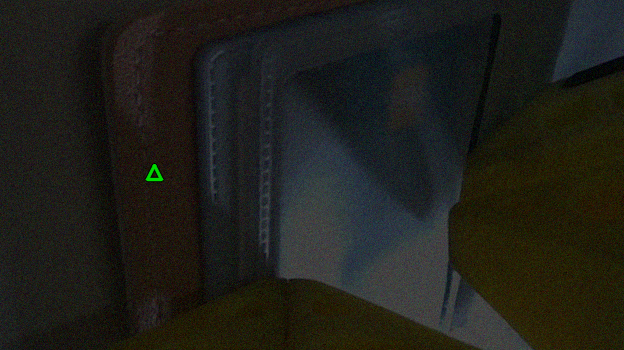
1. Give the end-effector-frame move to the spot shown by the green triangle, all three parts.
left by 19 millimetres / up by 29 millimetres / back by 4 millimetres
